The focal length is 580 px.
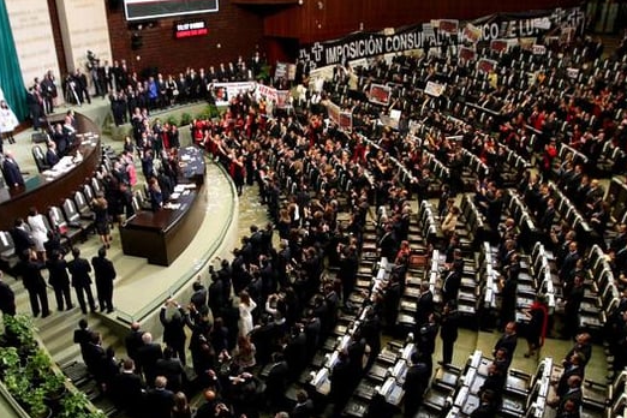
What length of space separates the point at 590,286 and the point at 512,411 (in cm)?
418

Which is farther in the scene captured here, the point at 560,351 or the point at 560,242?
the point at 560,242

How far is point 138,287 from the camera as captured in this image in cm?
1170

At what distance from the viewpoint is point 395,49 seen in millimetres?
29221

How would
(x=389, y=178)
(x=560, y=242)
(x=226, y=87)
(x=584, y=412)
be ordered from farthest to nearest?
1. (x=226, y=87)
2. (x=389, y=178)
3. (x=560, y=242)
4. (x=584, y=412)

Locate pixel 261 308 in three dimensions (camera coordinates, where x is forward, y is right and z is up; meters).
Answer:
(10.80, -0.99, -1.88)

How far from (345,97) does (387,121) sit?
5.30 meters

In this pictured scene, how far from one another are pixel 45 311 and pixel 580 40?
90.2 feet

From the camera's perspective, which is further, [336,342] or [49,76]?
[49,76]

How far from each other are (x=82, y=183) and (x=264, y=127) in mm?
8241

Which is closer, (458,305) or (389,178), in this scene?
(458,305)

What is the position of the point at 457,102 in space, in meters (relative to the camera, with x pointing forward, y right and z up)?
(23.88, 5.80, 4.28)

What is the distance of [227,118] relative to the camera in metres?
22.5

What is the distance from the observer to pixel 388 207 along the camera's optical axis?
15.5 meters

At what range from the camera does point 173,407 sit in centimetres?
738

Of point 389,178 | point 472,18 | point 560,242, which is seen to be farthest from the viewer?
point 472,18

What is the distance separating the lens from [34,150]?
606 inches

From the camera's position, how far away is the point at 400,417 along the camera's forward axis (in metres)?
8.90

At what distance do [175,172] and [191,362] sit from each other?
661cm

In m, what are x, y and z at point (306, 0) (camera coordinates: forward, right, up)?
(27.71, -0.33, 9.69)

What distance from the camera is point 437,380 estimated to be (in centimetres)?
902

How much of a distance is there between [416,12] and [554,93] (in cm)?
1112

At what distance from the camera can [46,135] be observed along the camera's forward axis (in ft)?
57.4
